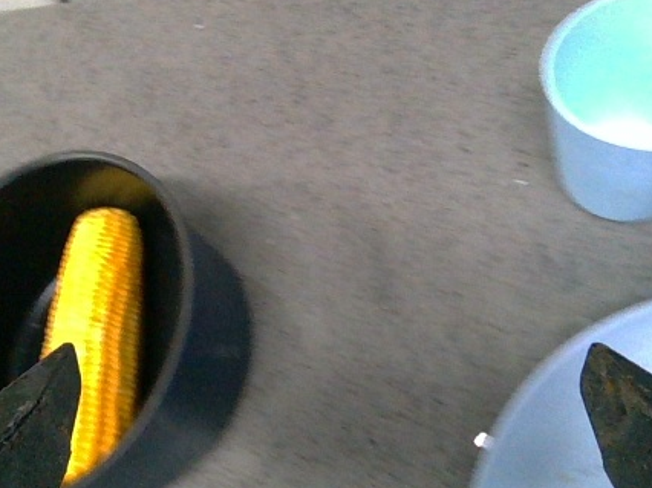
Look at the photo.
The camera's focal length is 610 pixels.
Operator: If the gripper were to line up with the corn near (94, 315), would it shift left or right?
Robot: Left
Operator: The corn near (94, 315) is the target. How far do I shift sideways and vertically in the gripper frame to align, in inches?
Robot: Left 3.9in, down 5.1in
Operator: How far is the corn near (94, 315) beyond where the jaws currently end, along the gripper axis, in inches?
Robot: About 6.8in
